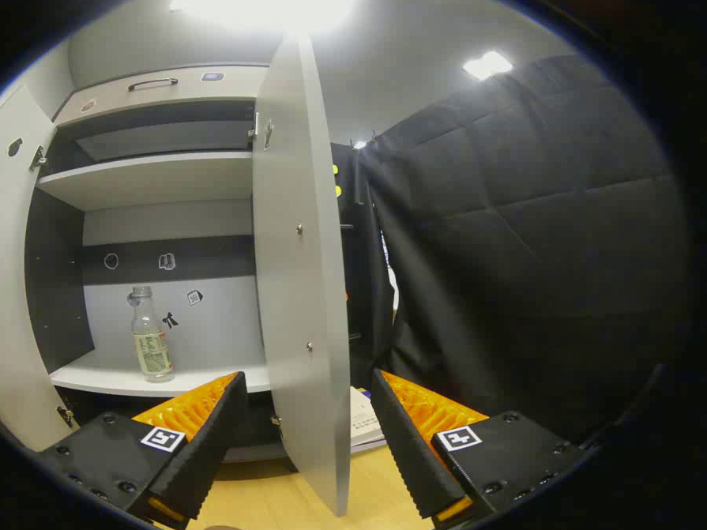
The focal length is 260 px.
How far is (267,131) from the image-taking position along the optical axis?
0.279 metres

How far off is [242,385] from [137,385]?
0.395 metres

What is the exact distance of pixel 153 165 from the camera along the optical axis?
1.058ft

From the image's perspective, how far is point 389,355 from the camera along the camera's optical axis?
1.208 meters

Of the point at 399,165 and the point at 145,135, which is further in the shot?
the point at 399,165

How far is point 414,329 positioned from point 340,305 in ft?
3.474

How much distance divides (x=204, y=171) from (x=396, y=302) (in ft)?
3.559

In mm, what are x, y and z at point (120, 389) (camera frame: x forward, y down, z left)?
(247, 260, 400)

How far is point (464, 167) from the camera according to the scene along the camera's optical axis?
0.801 meters

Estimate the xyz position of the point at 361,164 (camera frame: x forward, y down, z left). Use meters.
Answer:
(1.356, -0.654, -0.065)

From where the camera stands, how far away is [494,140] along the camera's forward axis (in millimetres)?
669

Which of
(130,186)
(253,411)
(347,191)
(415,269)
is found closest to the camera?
(130,186)

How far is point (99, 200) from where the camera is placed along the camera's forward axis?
14.11 inches

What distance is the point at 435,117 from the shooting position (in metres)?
0.859

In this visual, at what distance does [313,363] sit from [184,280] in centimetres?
56.4

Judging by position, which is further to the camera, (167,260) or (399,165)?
(399,165)

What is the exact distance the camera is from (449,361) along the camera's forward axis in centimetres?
89.8

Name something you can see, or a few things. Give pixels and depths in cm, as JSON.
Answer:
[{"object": "bottle", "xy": [150, 337], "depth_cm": 32.1}]
